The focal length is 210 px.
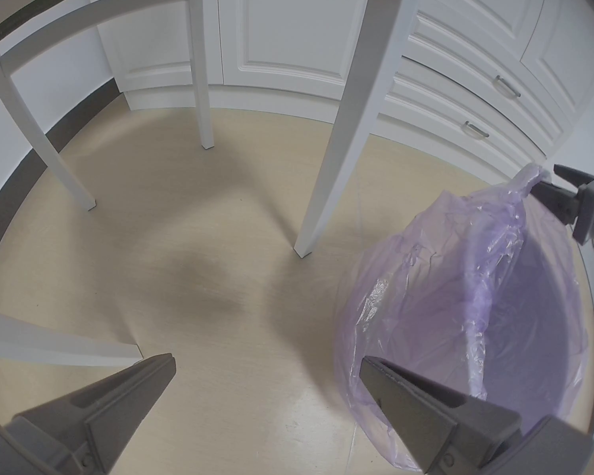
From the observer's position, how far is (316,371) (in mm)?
271

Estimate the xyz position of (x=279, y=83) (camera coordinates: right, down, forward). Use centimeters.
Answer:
(-3.7, -44.8, 52.2)

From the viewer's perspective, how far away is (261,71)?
0.49m

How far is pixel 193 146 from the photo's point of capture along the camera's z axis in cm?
47.9

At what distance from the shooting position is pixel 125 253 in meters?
0.30

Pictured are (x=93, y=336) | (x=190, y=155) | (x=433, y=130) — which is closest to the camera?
(x=93, y=336)

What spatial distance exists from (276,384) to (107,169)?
0.64 metres

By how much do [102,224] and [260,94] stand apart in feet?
1.85

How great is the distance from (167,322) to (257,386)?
0.17 meters

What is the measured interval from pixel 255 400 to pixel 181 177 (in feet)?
1.53

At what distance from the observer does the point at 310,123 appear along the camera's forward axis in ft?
2.03

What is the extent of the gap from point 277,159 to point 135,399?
0.51 m

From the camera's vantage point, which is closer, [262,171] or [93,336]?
[93,336]

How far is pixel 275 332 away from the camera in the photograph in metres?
0.29

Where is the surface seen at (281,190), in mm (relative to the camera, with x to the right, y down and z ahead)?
(-31, -103, 441)

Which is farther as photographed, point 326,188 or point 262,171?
point 262,171

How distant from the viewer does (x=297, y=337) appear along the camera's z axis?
0.29 metres

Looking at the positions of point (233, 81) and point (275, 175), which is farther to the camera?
point (233, 81)

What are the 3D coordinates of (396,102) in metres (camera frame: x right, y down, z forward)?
(0.301, -0.399, 0.532)

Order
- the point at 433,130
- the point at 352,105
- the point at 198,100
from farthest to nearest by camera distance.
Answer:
the point at 433,130 → the point at 198,100 → the point at 352,105

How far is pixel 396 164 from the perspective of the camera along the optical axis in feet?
1.91

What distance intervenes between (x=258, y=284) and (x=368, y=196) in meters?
0.33

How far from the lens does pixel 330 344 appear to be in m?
0.29
